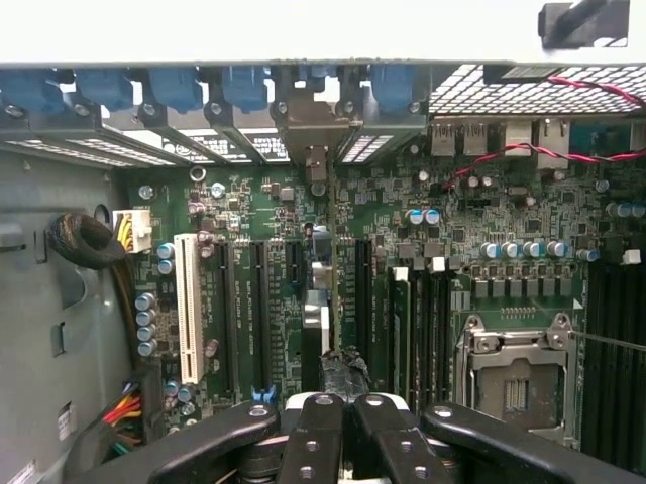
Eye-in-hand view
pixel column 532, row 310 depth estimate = 24.2 cm
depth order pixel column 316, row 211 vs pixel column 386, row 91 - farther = pixel column 316, row 211
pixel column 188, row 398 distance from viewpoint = 23.4 cm
